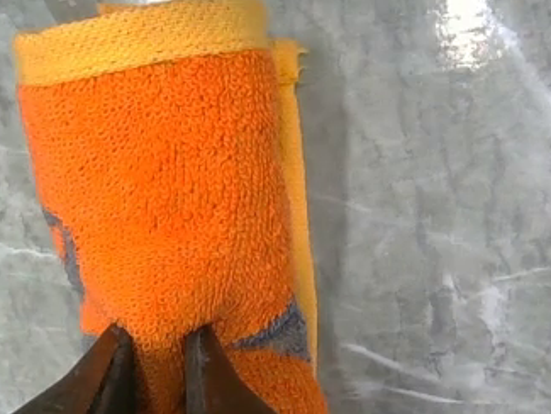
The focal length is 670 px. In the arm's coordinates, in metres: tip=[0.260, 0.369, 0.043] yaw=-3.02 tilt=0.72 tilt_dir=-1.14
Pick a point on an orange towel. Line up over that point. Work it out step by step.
Orange towel: at (161, 117)
Spot straight below the gripper: (160, 336)
Offset right in the image ≈ 0.007 m
Offset up in the image ≈ 0.048 m
Image right, in the arm's axes = (cos(yaw), sin(yaw)) = (cos(-3.02), sin(-3.02)) = (-0.993, -0.121)
Image up, in the arm's axes = (-sin(yaw), cos(yaw)) = (0.121, -0.993)
Move = offset right × image right + offset up × image up = 0.007 × (-0.993, -0.121) + 0.048 × (0.121, -0.993) = (-0.001, -0.049) m
Target = tip + move = (0.260, 0.369) + (-0.001, -0.049) = (0.259, 0.320) m
Distance to move = √((-0.001)² + (-0.049)²) = 0.049 m
Already lined up (within 0.02 m)? 0.049 ≥ 0.02, so no
